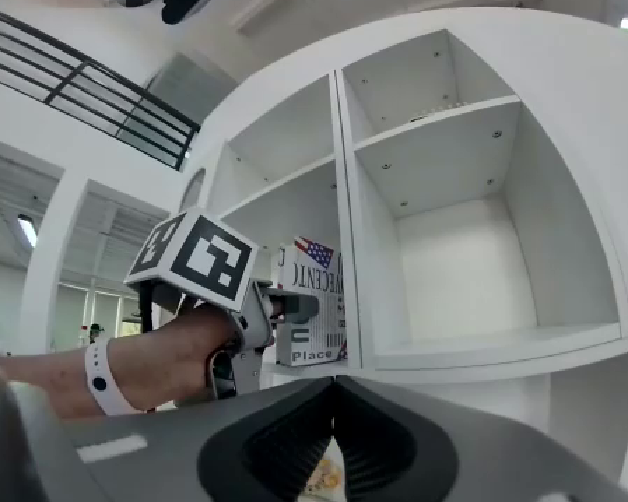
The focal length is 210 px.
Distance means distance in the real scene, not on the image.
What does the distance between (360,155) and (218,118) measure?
2.154 metres

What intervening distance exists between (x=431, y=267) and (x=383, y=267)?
0.181 m

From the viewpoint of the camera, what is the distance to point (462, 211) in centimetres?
40.1

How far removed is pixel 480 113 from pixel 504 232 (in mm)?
252

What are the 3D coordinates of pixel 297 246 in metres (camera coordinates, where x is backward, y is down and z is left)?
(-0.287, -0.006, 0.023)

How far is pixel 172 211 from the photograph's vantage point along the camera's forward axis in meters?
1.777

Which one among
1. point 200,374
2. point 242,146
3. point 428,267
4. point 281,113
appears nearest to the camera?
point 200,374

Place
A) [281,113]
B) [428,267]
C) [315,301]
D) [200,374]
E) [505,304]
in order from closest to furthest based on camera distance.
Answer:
1. [200,374]
2. [315,301]
3. [505,304]
4. [428,267]
5. [281,113]

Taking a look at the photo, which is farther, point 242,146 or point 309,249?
point 242,146

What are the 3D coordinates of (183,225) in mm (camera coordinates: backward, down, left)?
(-143, -19, 93)

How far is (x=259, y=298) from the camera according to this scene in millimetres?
173

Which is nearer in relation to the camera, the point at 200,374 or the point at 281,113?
the point at 200,374

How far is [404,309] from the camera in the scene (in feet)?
1.207

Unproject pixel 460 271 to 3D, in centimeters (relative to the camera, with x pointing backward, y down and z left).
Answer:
(-36.8, 3.7, -29.7)

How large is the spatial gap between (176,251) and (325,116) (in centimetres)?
59.0

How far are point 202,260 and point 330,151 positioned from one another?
64.8cm

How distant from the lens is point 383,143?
29.3 centimetres

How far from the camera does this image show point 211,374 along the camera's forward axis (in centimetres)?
14.7

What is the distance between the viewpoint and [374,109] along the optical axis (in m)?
0.518

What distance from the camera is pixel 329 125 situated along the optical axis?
23.20 inches

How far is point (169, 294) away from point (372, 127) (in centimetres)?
58.1

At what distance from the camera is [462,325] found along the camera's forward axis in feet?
1.103

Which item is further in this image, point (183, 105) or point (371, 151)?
point (183, 105)
